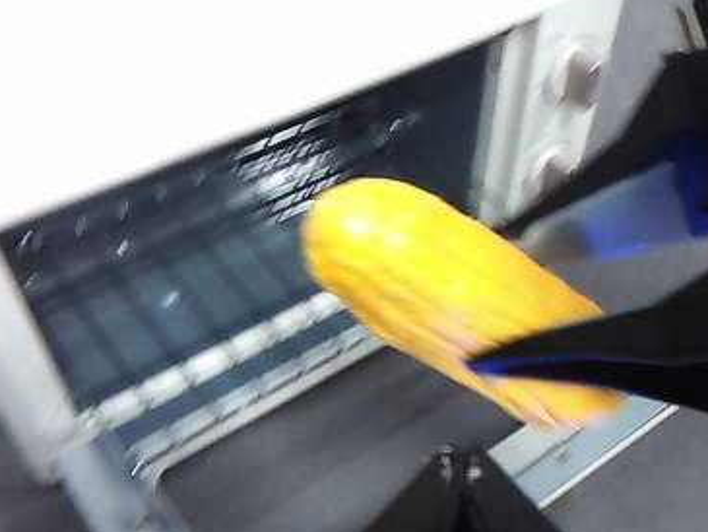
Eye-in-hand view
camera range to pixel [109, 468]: 440 mm
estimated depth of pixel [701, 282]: 226 mm
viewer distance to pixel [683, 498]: 467 mm
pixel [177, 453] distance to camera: 472 mm
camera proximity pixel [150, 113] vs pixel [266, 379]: pixel [150, 113]
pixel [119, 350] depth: 505 mm
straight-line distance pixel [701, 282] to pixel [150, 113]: 227 mm
